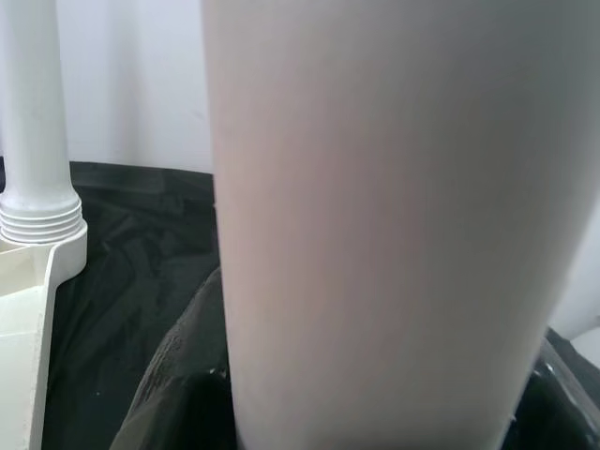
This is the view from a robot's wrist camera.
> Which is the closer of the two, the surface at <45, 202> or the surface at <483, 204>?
the surface at <483, 204>
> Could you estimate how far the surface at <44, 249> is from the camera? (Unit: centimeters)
about 31.7 cm
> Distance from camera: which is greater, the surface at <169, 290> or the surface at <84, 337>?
the surface at <169, 290>
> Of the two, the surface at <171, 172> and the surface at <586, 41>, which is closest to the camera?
the surface at <586, 41>
